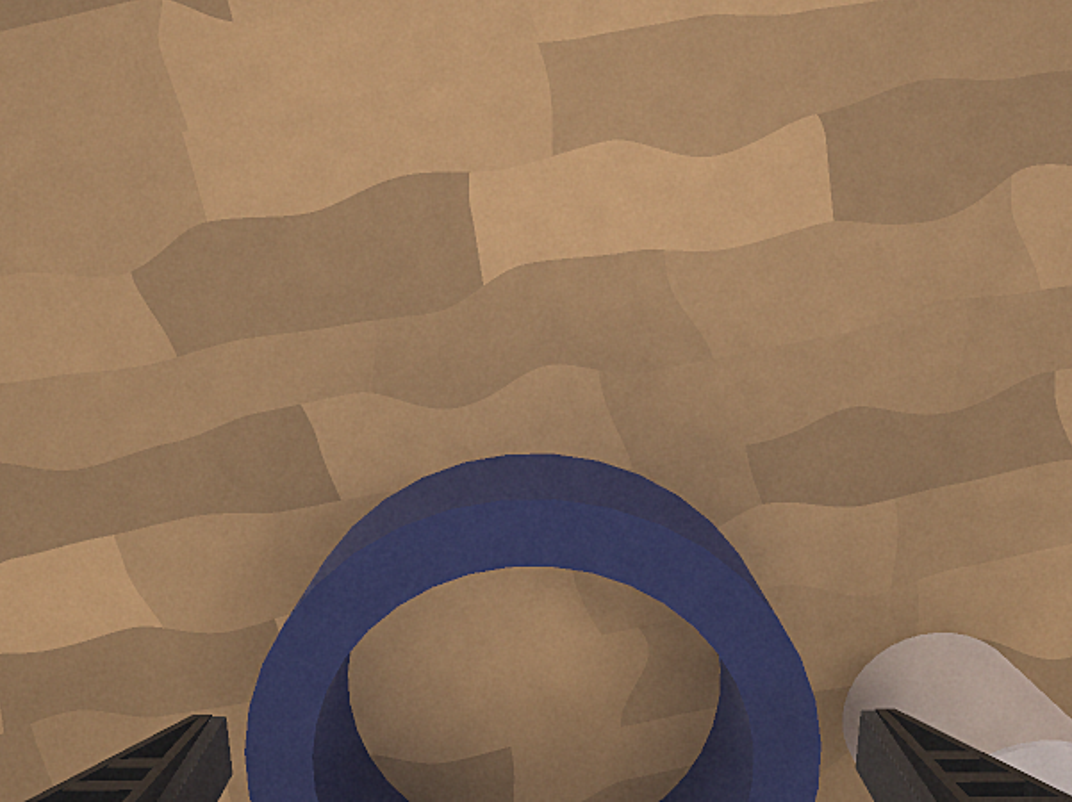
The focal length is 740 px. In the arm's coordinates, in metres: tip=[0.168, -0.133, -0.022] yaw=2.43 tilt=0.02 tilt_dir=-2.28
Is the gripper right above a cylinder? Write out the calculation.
Cylinder: pixel (981, 710)
Going straight down, the gripper lands at: (543, 619)
Offset right in the picture ≈ 0.075 m
Offset up in the picture ≈ -0.004 m
Picture right, in the arm's axes = (cos(yaw), sin(yaw)) = (cos(2.43), sin(2.43)) = (-0.757, 0.653)
Picture up, in the arm's axes = (-sin(yaw), cos(yaw)) = (-0.653, -0.757)
Move = offset right × picture right + offset up × picture up = 0.075 × (-0.757, 0.653) + (-0.004) × (-0.653, -0.757) = (-0.054, 0.052) m
Goal = tip + move = (0.168, -0.133) + (-0.054, 0.052) = (0.114, -0.081) m
Length of the move = √((-0.054)² + 0.052²) = 0.075 m
Lined up (within 0.02 m)? 0.075 ≥ 0.02, so no
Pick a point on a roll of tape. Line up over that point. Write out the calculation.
Roll of tape: pixel (532, 530)
Going straight down, the gripper lands at: (543, 619)
Offset right in the picture ≈ -0.001 m
Offset up in the picture ≈ 0.029 m
Picture right, in the arm's axes = (cos(yaw), sin(yaw)) = (cos(2.43), sin(2.43)) = (-0.757, 0.653)
Picture up, in the arm's axes = (-sin(yaw), cos(yaw)) = (-0.653, -0.757)
Move = offset right × picture right + offset up × picture up = -0.001 × (-0.757, 0.653) + 0.029 × (-0.653, -0.757) = (-0.018, -0.023) m
Goal = tip + move = (0.168, -0.133) + (-0.018, -0.023) = (0.150, -0.156) m
Length of the move = √((-0.018)² + (-0.023)²) = 0.029 m
Lined up before moving (within 0.02 m)? 0.029 ≥ 0.02, so no
